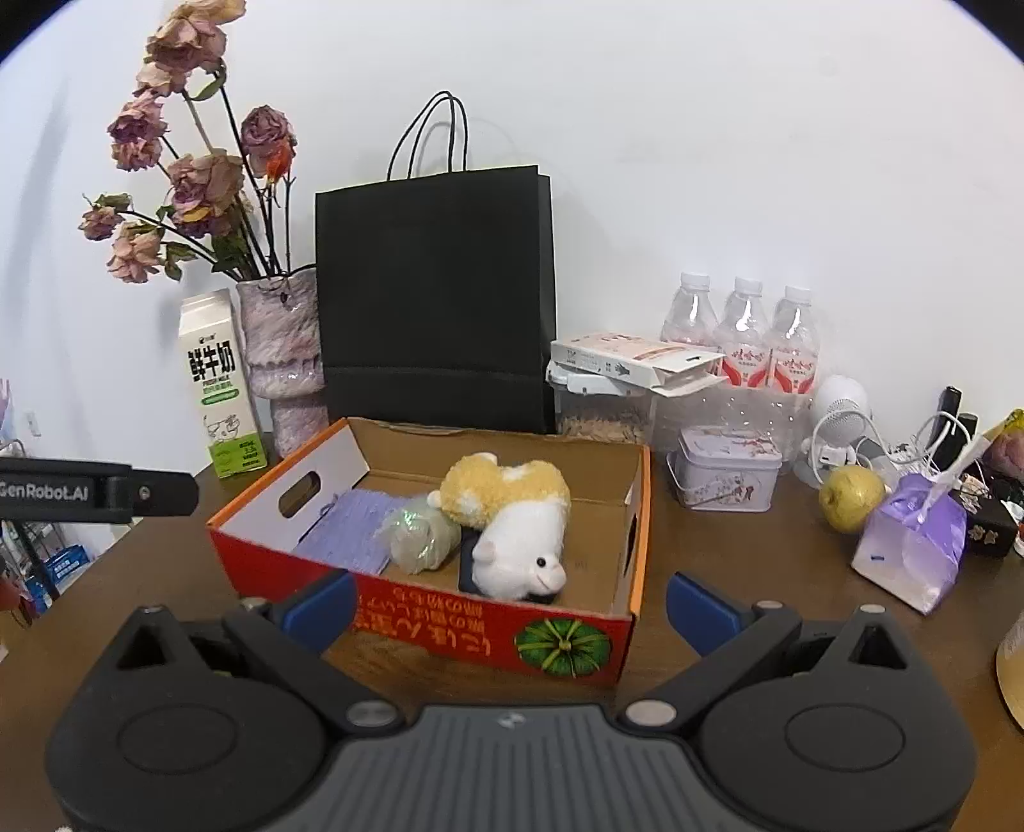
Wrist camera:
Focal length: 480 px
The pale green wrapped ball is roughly 5.8 centimetres across.
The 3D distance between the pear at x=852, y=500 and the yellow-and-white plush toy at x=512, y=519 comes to 32.9 centimetres.
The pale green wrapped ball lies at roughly 35.4 centimetres from the camera.
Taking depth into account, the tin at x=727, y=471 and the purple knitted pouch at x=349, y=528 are 36.4 centimetres apart.
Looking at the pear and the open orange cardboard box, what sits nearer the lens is the open orange cardboard box.
